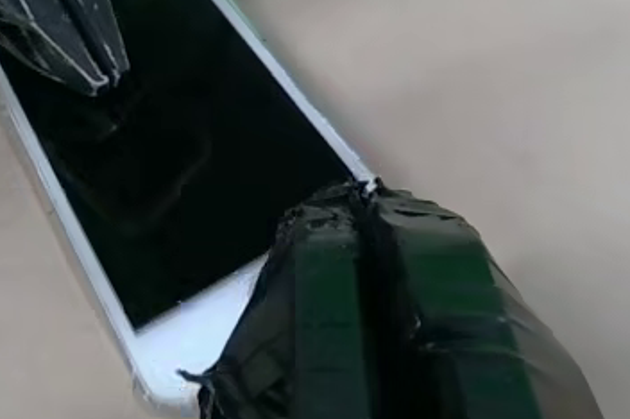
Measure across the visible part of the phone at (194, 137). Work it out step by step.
True span ~ 6.0 cm
Edge pixels: (55, 225), (290, 78)
Span in the image = sqrt((290 - 55)**2 + (225 - 78)**2) = 277 px
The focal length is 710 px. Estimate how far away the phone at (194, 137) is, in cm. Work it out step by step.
Distance from the camera = focal length * true span / span in the image = 710 * 6.0 / 277 = 15.4 cm
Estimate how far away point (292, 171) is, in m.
0.148
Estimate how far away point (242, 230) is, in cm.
14.2
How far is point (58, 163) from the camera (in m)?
0.150
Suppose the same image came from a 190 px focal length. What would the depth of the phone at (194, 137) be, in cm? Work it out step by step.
Distance from the camera = focal length * true span / span in the image = 190 * 6.0 / 277 = 4.1 cm
